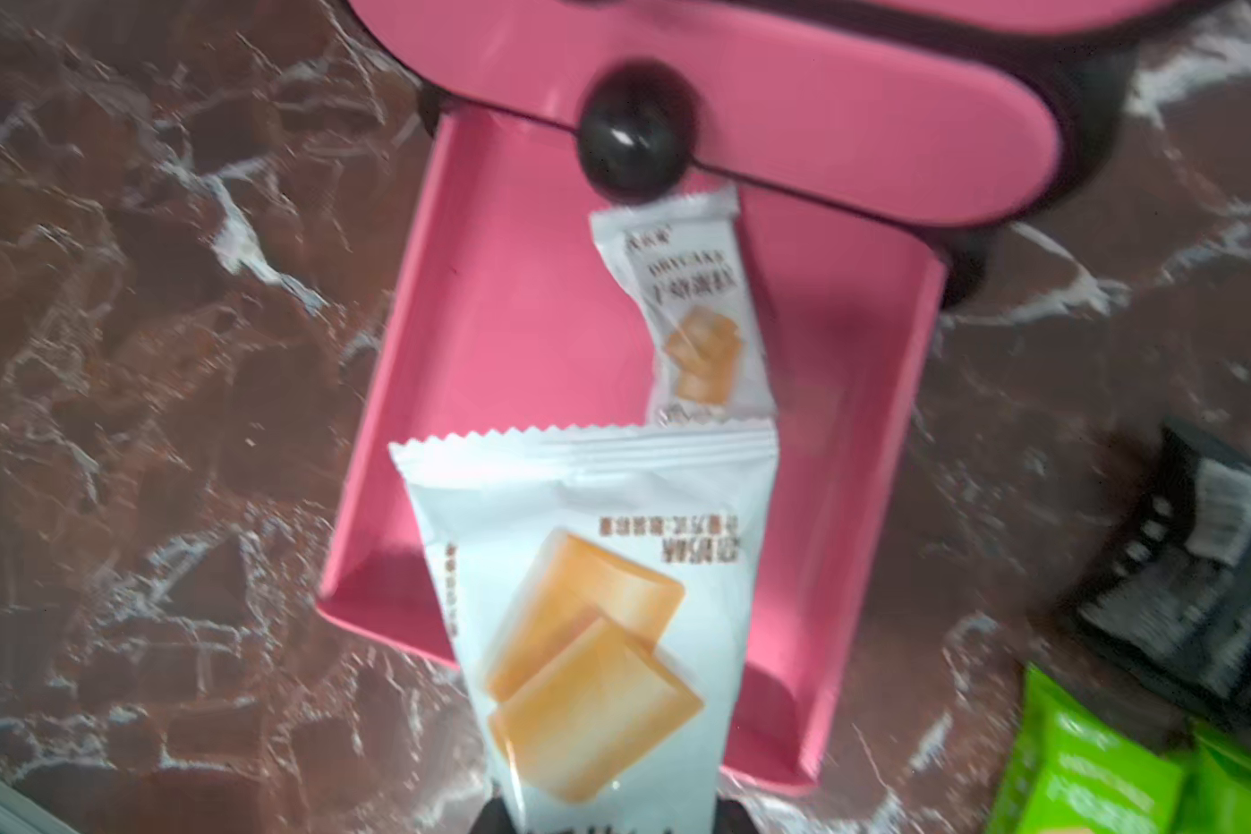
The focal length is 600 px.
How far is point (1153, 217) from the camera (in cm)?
21.3
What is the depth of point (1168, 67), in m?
0.22
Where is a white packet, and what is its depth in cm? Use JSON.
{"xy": [591, 536], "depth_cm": 8.6}
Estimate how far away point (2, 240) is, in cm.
30.2
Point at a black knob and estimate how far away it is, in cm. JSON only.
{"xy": [639, 111], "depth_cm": 13.8}
